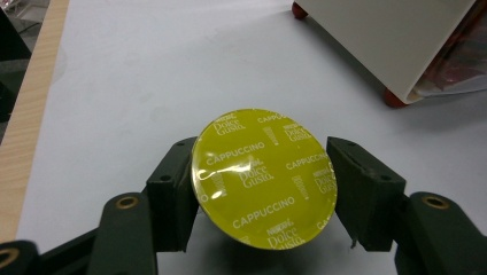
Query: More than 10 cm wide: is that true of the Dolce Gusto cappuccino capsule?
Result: no
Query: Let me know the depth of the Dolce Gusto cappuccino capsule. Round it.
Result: The camera is 8 cm from the Dolce Gusto cappuccino capsule.
